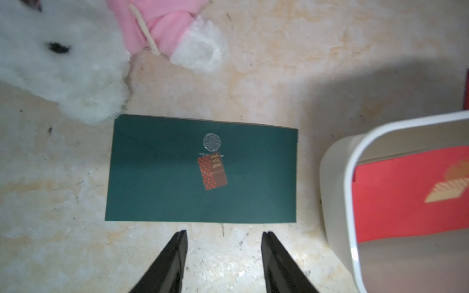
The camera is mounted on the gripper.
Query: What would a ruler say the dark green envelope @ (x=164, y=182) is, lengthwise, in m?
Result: 0.221 meters
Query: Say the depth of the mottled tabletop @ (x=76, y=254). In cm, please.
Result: 17.2 centimeters
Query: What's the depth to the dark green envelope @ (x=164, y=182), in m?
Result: 0.188 meters
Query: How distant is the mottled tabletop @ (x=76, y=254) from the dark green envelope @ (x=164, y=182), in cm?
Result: 11.1 centimeters
